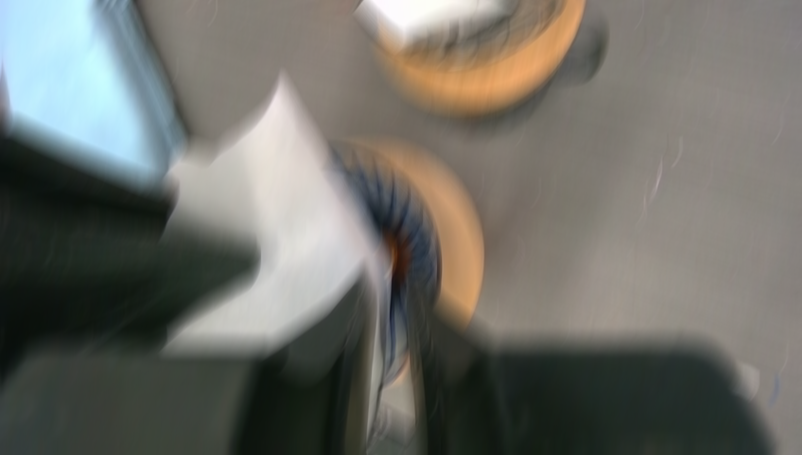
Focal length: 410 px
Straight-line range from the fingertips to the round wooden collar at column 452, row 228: 65 mm.
